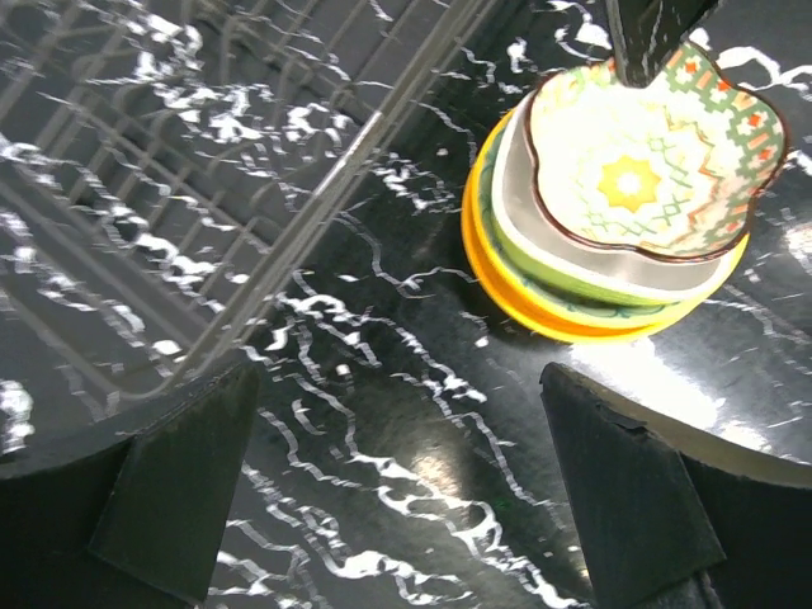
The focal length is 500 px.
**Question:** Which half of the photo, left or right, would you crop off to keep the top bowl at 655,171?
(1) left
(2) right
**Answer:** (1) left

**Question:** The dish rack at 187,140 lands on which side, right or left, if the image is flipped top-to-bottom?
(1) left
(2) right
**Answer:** (1) left

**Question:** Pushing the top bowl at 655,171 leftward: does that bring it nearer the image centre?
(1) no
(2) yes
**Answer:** (2) yes

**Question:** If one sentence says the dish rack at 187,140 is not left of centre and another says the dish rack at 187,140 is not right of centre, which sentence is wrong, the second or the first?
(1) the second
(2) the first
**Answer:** (2) the first

